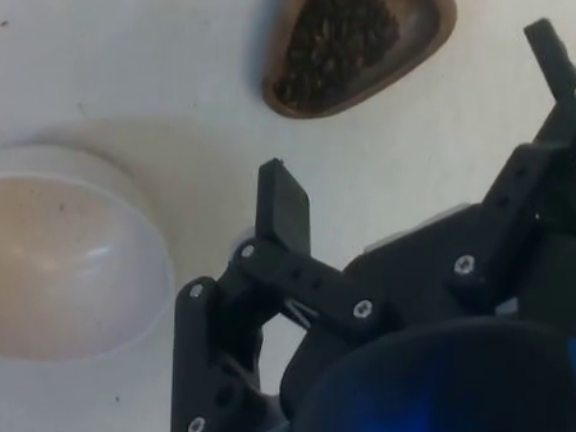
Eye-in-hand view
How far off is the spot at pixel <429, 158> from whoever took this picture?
Close to 40.9 cm.
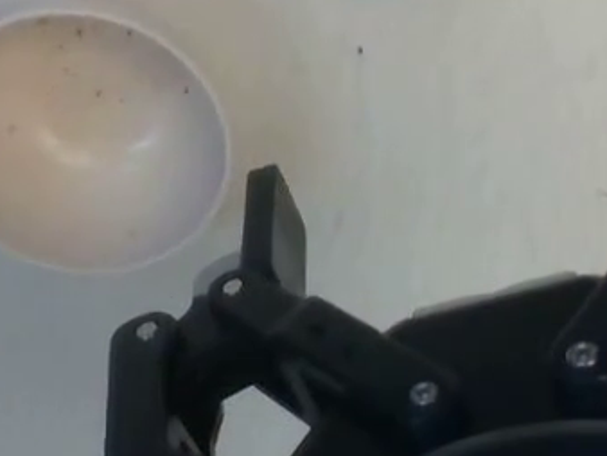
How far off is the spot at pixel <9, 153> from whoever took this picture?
Close to 48.3 cm.
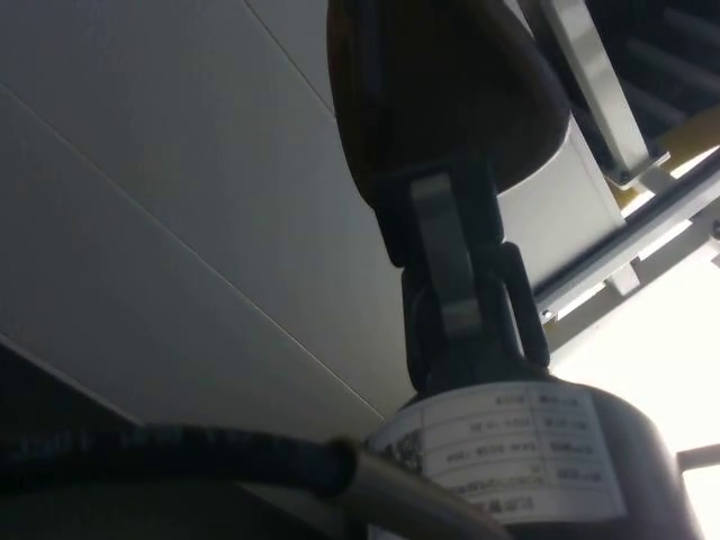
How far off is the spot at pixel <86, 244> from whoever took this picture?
Close to 141.1 cm.
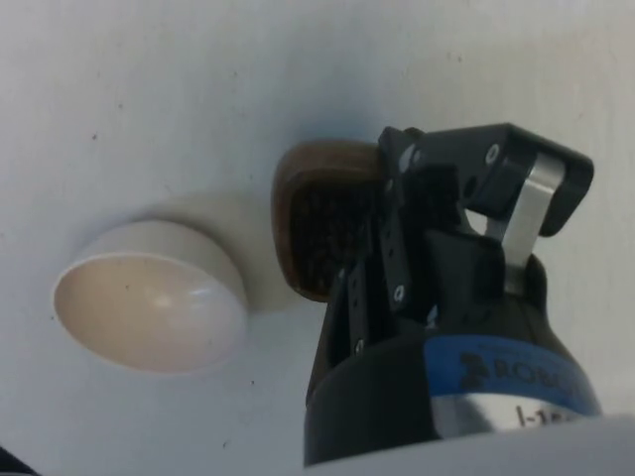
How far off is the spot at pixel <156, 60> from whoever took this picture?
Close to 30.9 cm.
